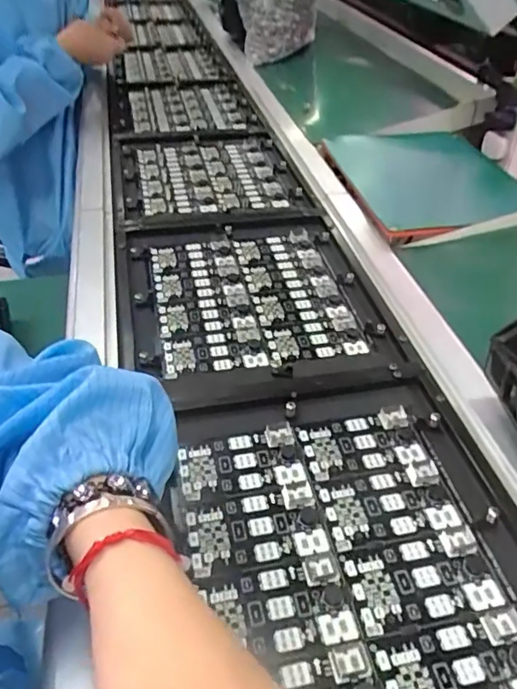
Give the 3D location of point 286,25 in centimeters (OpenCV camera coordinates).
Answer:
(6.4, -74.2, 125.1)

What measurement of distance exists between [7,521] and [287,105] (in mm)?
1035

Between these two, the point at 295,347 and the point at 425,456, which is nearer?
the point at 425,456

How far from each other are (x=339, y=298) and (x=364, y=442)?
19.8 centimetres

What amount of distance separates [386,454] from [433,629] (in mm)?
134

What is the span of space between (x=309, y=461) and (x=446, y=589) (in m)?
0.129

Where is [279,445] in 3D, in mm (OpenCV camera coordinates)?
(17, 82, 436)

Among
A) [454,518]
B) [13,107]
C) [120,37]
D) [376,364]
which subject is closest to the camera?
[454,518]

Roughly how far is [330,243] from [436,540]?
0.401m

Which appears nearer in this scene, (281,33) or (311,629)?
(311,629)

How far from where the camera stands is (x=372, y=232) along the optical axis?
0.697 metres

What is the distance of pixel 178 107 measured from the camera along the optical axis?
1.046 m

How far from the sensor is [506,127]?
3.143 ft

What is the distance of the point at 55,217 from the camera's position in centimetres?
106.8

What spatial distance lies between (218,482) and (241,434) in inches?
1.93

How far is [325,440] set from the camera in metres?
0.442

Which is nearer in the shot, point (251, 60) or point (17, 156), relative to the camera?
point (17, 156)

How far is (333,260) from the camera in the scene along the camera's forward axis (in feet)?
2.122

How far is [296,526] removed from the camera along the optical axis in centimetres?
38.3

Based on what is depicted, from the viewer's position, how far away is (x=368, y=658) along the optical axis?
1.049 ft

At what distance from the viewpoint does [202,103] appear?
109.1 cm

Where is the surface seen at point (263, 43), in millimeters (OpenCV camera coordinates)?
(11, -714, 1279)

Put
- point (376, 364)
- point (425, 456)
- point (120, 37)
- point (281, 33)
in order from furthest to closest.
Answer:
point (281, 33)
point (120, 37)
point (376, 364)
point (425, 456)
